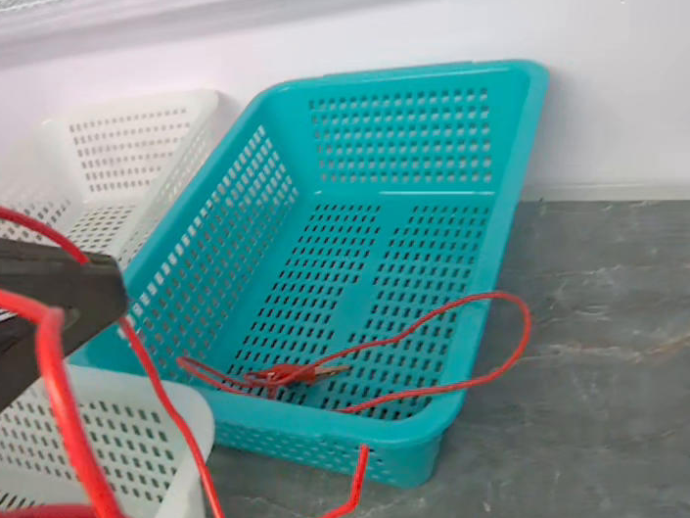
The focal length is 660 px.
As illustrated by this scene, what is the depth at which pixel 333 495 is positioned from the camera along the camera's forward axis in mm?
424

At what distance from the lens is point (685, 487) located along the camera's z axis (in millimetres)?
386

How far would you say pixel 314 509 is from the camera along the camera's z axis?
1.381 ft

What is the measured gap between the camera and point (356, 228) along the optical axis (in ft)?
2.019

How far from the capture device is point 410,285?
0.544 metres

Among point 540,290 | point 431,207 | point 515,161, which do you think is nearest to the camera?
point 515,161

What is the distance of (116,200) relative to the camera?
0.757 meters

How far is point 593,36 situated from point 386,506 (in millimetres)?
368

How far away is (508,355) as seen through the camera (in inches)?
18.77

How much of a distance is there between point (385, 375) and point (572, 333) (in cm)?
13.0

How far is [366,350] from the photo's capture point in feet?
1.656

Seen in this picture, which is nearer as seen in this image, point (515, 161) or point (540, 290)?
point (515, 161)

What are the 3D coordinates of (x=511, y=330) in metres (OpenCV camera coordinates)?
(0.116, 0.049, 0.492)

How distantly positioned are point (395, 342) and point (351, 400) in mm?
57

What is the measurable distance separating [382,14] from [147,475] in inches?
15.66

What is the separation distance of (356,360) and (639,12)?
0.318 meters

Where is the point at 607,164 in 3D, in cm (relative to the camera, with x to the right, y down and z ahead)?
(21.9, -7.4, 60.1)

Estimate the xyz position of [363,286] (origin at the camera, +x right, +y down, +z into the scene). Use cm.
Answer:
(1.3, 2.2, 55.8)

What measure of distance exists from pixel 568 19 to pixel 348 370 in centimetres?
30.3

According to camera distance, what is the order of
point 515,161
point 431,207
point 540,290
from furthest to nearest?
1. point 431,207
2. point 540,290
3. point 515,161

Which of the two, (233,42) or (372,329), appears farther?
(233,42)

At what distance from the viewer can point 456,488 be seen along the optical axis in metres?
0.413
